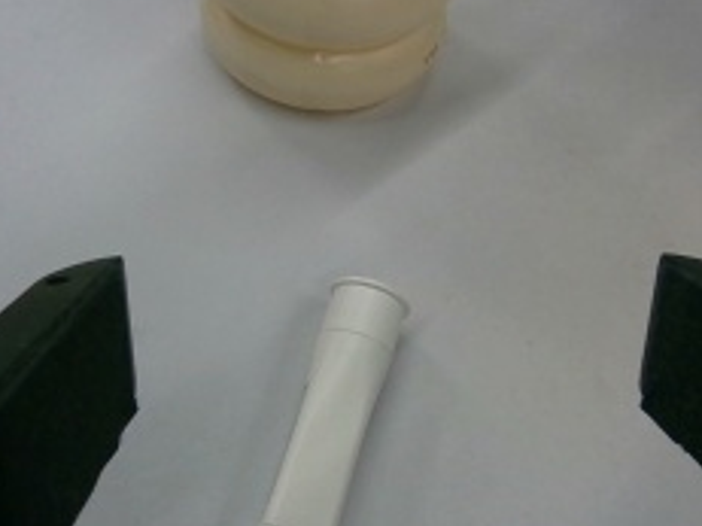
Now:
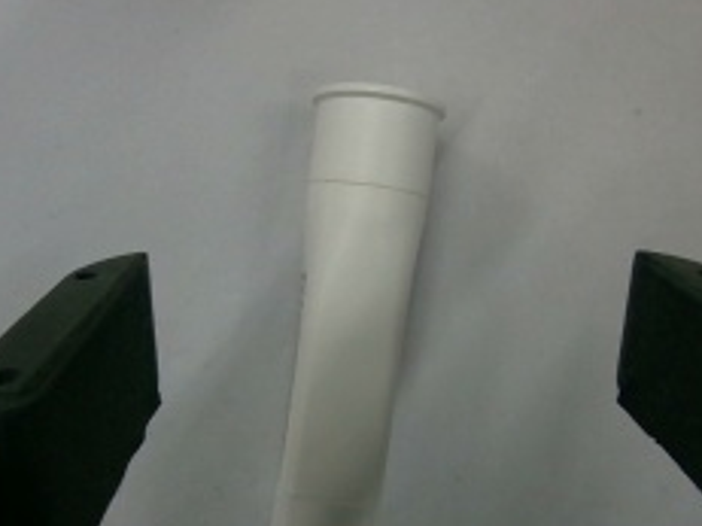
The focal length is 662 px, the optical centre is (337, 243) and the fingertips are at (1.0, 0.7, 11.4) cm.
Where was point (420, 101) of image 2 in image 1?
[397, 297]
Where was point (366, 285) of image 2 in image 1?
[348, 393]
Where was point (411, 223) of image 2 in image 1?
[381, 367]
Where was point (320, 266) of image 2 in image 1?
[319, 380]
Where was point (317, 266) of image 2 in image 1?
[317, 380]
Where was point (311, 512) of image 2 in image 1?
out of view
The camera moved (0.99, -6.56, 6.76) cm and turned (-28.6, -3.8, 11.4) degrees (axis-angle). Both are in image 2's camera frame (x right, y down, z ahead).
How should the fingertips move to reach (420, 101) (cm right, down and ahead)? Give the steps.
Same point in image 1: (397, 297)
Lens distortion: small
With the camera's turn undone = (397, 297) rotated by (28.6, 3.8, -11.4) degrees = (425, -70)
Parallax in y = -70 − 101 = -171 px
Pixels from centre = -70 − 243 = -313 px
Depth = (focal length × move down − pixels from centre × move ahead) ÷ parallax = (662 × (-6.56) − (-313) × 6.76) ÷ (-171) = (-4342.72 − (-2115.88)) ÷ (-171) = -2226.84 ÷ (-171) = 13.0 cm
Right of the camera = (x − centre x) × depth ÷ focal length = (420 − 337) × 13.0 ÷ 662 = 1.6 cm
Down from the camera = (y − centre y) × depth ÷ focal length = (101 − 243) × 13.0 ÷ 662 = -2.8 cm
From the fingertips = (right, down, depth) − fingertips = (1.6, -2.8, 13.0) − (1.0, 0.7, 11.4) = (0.6, -3.5, 1.6) cm
Between the fingers? no
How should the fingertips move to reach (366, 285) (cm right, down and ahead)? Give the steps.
Same point in image 1: (348, 393)
Lens distortion: small
With the camera's turn undone = (348, 393) rotated by (28.6, 3.8, -11.4) degrees = (389, 47)
Parallax in y = 47 − 285 = -238 px
Pixels from centre = 47 − 243 = -196 px
Depth = (focal length × move down − pixels from centre × move ahead) ÷ parallax = (662 × (-6.56) − (-196) × 6.76) ÷ (-238) = (-4342.72 − (-1324.96)) ÷ (-238) = -3017.76 ÷ (-238) = 12.7 cm
Right of the camera = (x − centre x) × depth ÷ focal length = (366 − 337) × 12.7 ÷ 662 = 0.6 cm
Down from the camera = (y − centre y) × depth ÷ focal length = (285 − 243) × 12.7 ÷ 662 = 0.8 cm
From the fingertips = (right, down, depth) − fingertips = (0.6, 0.8, 12.7) − (1.0, 0.7, 11.4) = (-0.4, 0.1, 1.3) cm
Between the fingers? maybe
